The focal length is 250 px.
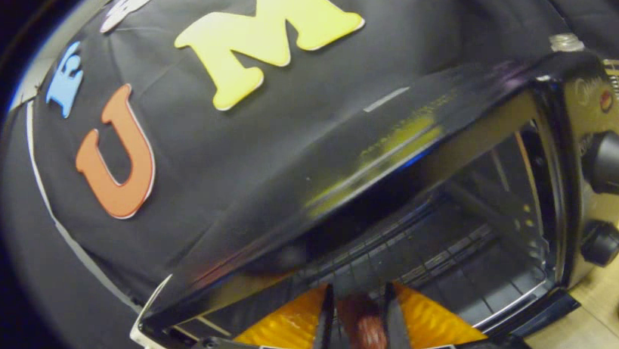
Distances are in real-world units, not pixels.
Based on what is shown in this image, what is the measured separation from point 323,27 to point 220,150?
326 mm

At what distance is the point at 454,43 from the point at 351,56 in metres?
0.219

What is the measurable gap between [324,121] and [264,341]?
0.390 meters

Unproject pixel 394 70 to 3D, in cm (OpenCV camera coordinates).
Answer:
(14.4, -22.0, 38.7)

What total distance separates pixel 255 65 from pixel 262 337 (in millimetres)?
465

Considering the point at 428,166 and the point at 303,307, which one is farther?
the point at 303,307

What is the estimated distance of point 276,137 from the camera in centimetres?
43.0

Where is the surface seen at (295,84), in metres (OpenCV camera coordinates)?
(-0.030, -0.183, 0.411)

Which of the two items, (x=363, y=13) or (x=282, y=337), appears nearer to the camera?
(x=282, y=337)

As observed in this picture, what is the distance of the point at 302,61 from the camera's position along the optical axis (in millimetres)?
403

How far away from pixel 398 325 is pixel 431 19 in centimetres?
55.1

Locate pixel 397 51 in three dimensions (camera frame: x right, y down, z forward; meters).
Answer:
(0.151, -0.264, 0.378)

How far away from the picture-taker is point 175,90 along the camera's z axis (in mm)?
415

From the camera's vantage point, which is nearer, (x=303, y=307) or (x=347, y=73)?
(x=303, y=307)

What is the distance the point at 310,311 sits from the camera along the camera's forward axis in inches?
4.11

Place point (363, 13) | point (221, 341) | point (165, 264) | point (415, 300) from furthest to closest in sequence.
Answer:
point (165, 264) → point (363, 13) → point (415, 300) → point (221, 341)

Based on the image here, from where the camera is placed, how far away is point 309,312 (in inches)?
4.07

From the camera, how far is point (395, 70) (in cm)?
38.6

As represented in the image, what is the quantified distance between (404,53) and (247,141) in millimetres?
344

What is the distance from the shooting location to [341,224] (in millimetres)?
76

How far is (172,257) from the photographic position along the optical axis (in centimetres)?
49.3

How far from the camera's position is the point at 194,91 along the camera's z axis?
41.9 cm

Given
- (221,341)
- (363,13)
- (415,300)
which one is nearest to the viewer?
(221,341)
